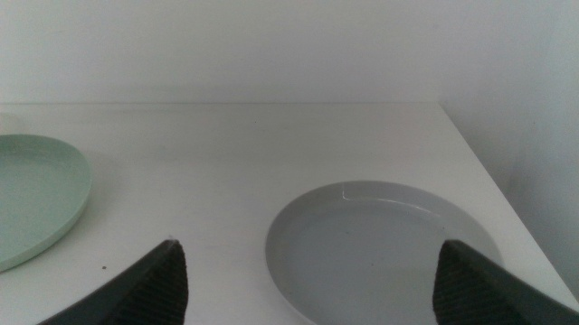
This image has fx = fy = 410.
Input: Give the lateral move that would center the gripper on the grey bowl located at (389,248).
Options: 8.0 cm left | 8.0 cm right
Output: 8.0 cm right
Input: How far forward of the tool tip is the grey bowl, along the tool axis?
Options: 20.6 cm | 38.6 cm
Output: 20.6 cm
